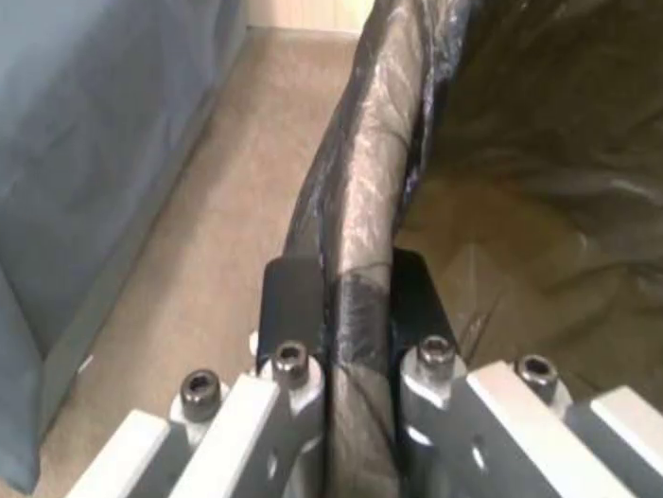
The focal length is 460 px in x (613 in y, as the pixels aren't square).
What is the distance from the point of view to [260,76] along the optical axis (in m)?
0.92

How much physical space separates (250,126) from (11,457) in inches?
21.86

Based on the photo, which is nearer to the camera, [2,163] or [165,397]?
[2,163]

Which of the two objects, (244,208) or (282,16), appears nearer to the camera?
(244,208)

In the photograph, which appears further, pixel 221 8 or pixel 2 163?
pixel 221 8

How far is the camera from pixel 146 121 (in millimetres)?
535

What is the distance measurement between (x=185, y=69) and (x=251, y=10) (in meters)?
0.41

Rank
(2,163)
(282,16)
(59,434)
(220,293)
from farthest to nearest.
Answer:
(282,16)
(220,293)
(59,434)
(2,163)

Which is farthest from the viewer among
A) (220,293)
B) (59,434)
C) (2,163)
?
(220,293)

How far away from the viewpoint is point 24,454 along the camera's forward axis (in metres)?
0.39

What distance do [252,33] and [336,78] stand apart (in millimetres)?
231

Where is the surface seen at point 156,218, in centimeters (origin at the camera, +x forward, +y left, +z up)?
(71.7, 27.6, 3.6)

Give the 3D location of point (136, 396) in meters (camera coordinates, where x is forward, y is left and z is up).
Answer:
(0.553, 0.237, -0.135)

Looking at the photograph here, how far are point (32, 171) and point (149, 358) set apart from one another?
9.86 inches

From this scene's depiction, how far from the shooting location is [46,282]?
41.6 centimetres

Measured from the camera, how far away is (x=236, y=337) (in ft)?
1.95

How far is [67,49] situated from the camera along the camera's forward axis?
425 mm

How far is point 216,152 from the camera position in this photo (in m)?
0.80

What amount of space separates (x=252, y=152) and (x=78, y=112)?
379 mm

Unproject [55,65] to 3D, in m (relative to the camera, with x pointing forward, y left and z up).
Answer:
(0.411, 0.257, 0.128)

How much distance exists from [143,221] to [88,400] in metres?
0.18

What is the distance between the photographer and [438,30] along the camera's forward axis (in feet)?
0.41

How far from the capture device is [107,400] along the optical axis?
553mm
